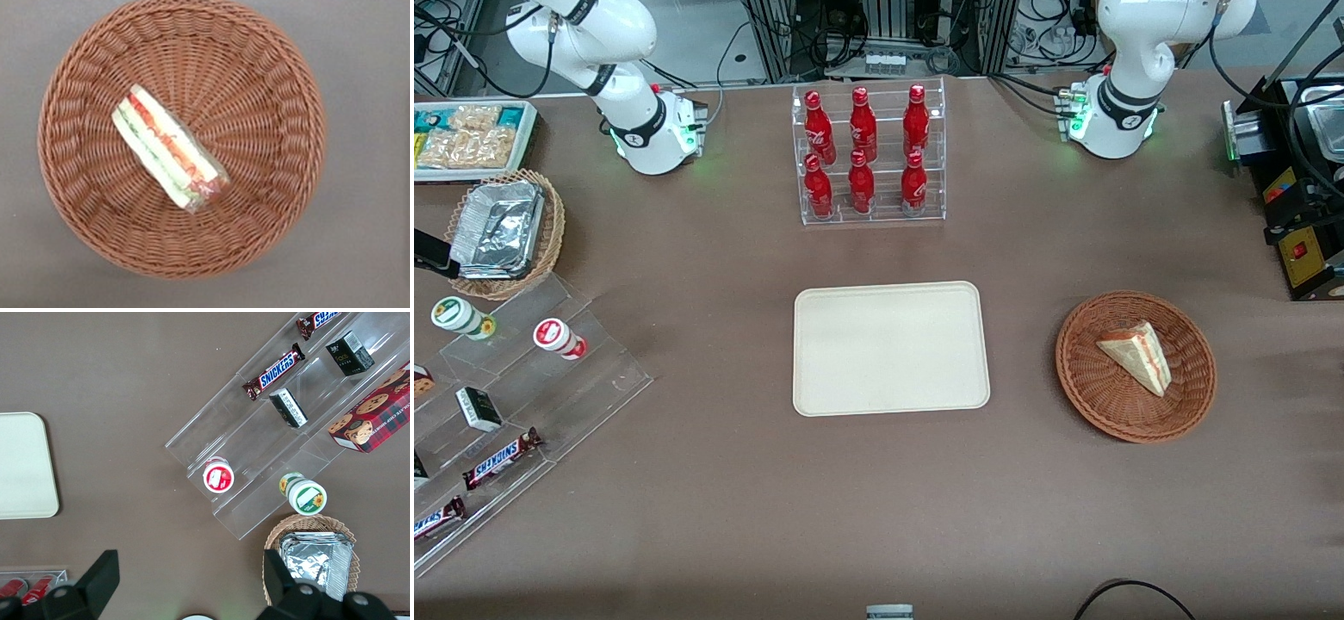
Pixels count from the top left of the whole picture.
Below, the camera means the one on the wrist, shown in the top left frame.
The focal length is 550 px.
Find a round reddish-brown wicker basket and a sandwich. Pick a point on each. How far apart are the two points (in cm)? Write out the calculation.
Round reddish-brown wicker basket: at (255, 57), depth: about 57.1 cm
Sandwich: at (173, 150), depth: about 52.0 cm
Difference in the image plane: about 13.4 cm
Depth difference = 57.1 - 52.0 = 5.1 cm
Straight-line distance = sqrt(difference in the image plane^2 + depth difference^2) = sqrt(13.4^2 + 5.1^2) = 14.3 cm
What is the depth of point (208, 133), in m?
0.604
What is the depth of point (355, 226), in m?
0.629
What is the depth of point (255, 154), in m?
0.605
